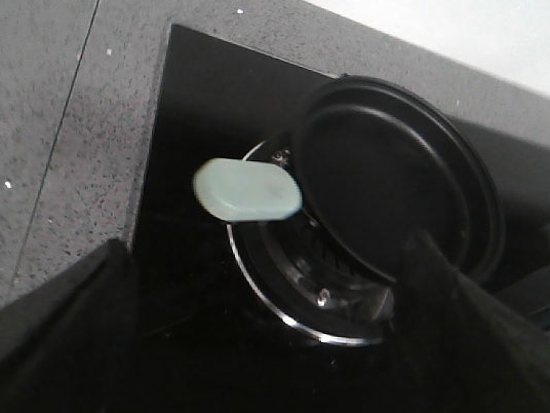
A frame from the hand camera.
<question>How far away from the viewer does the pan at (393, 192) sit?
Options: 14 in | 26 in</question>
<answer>14 in</answer>
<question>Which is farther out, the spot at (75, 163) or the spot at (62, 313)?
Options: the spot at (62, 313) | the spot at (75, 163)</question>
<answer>the spot at (75, 163)</answer>
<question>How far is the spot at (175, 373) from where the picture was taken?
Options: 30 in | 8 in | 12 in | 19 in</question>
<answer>12 in</answer>
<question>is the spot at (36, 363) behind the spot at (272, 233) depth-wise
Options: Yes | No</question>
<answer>No</answer>
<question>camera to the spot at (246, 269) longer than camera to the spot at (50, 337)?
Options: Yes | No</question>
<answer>Yes</answer>
